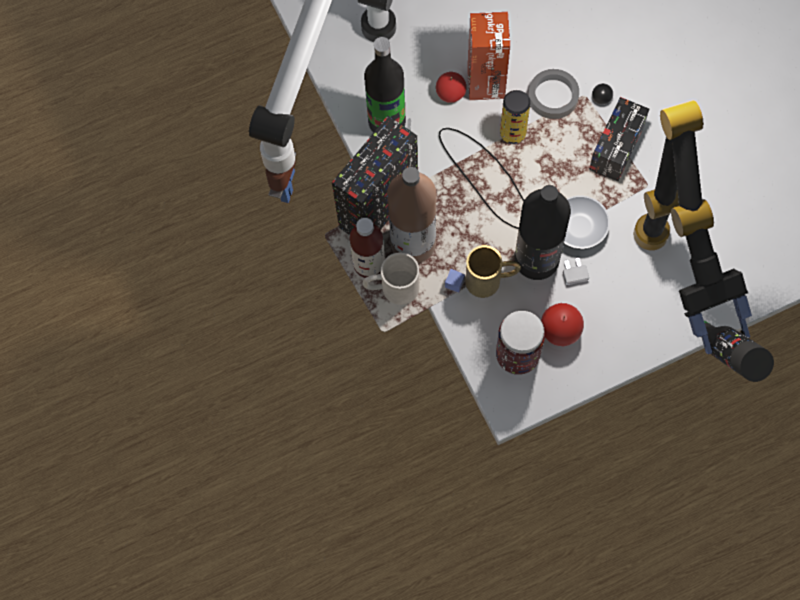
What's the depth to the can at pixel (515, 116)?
2.68m.
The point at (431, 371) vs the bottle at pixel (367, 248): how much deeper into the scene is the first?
1.00m.
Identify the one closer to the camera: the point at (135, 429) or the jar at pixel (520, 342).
The jar at pixel (520, 342).
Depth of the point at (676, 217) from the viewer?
2.37m.
